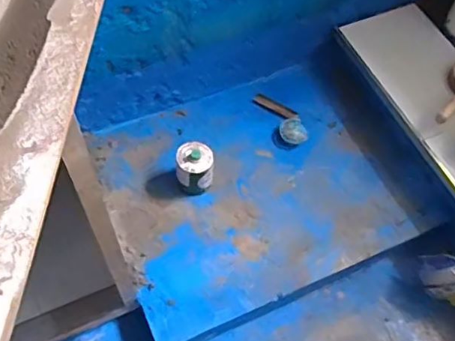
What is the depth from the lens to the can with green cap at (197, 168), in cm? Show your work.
Edge pixels: (194, 141), (194, 195)
Physical size across the view ~ 14.1 cm
Size in the image = 195 - 141 = 54 px
Focal length ~ 520 px
Depth = focal length * physical size / size in the image = 520 * 14.1 / 54 = 135.8 cm
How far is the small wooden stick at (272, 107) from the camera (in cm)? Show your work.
Edge pixels: (255, 96), (296, 117)
Physical size across the view ~ 13.5 cm
Size in the image = sqrt((296 - 255)**2 + (117 - 96)**2) = 46 px
Depth = focal length * physical size / size in the image = 520 * 13.5 / 46 = 152.6 cm
